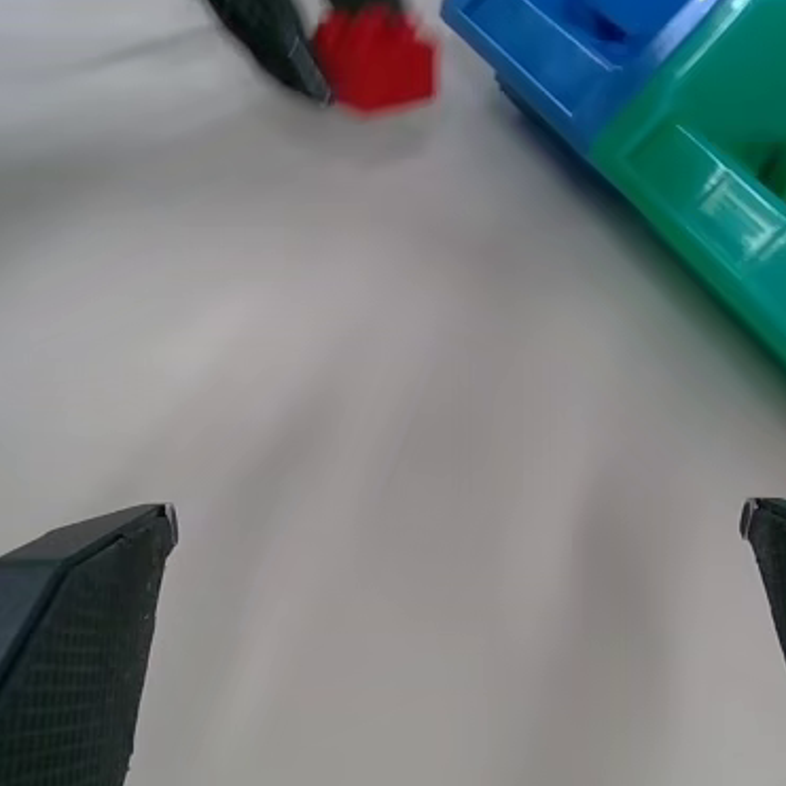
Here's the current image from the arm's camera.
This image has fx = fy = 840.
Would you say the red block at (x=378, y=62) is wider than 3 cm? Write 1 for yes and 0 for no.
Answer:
1
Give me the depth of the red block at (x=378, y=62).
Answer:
Approximately 30.4 cm
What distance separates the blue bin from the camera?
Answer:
Approximately 28.0 cm
